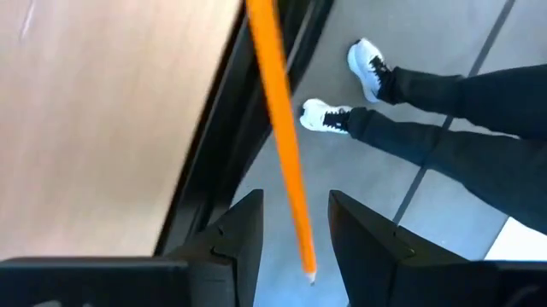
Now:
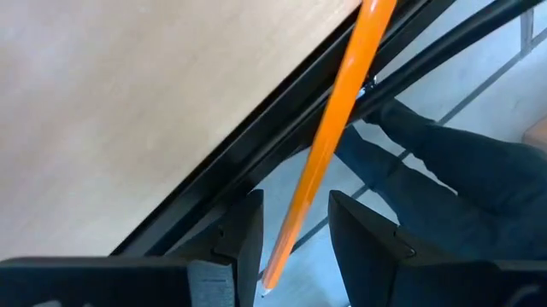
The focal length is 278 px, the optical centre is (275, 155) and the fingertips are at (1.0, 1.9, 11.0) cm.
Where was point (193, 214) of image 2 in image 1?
[207, 209]
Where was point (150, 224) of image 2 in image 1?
[173, 220]
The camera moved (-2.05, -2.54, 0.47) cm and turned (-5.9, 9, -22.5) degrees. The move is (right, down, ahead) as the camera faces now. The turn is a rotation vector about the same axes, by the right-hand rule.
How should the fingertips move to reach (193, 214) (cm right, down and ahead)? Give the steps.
Match in image 1: (207, 209)
Lens distortion: small
Corrected for the turn = (207, 209) rotated by (5.9, -9, 22.5) degrees = (149, 143)
Disparity in y = 143 − 214 = -71 px
Pixels from centre = 143 − 155 = -12 px
Depth = (focal length × move down − pixels from centre × move ahead) / disparity = (278 × (-2.54) − (-12) × 0.47) / (-71) = (-706.12 − (-5.64)) / (-71) = -700.48 / (-71) = 9.9 cm
Right of the camera = (x − centre x) × depth / focal length = (193 − 275) × 9.9 / 278 = -2.9 cm
Down from the camera = (y − centre y) × depth / focal length = (214 − 155) × 9.9 / 278 = 2.1 cm
Offset = (right, down, depth) − fingertips = (-2.9, 2.1, 9.9) − (1.0, 1.9, 11.0) = (-3.9, 0.2, -1.1) cm
Between the fingers? maybe
